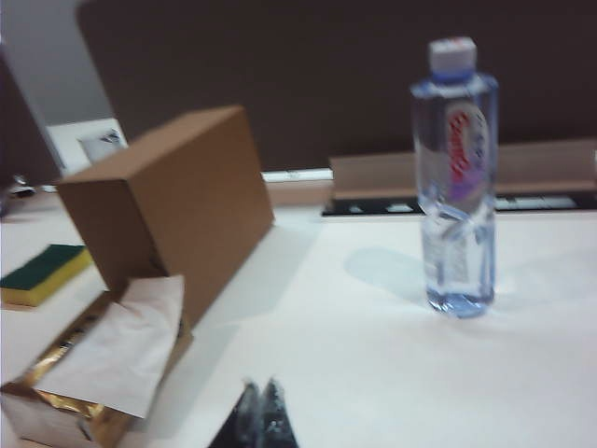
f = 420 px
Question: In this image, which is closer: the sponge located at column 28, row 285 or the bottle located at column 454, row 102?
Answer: the bottle

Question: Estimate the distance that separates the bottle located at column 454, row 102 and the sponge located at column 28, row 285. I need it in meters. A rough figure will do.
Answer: 0.55 m

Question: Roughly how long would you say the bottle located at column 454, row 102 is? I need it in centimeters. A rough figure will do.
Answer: 24 cm

